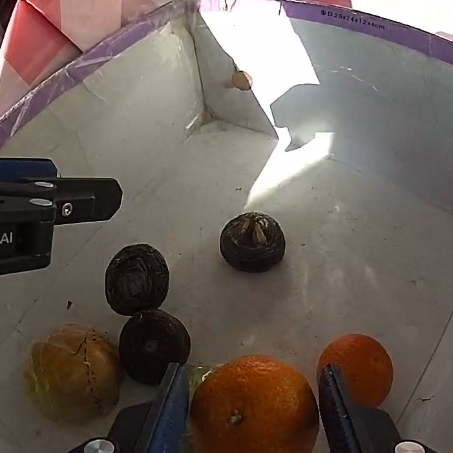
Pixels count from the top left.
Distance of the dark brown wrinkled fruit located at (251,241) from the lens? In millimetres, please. Estimated at 231 mm.
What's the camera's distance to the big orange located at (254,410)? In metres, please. About 0.093 m.
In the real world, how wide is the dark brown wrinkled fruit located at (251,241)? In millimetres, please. Close to 39 mm.
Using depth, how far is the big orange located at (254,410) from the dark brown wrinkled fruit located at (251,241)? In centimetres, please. I get 14.8 cm.
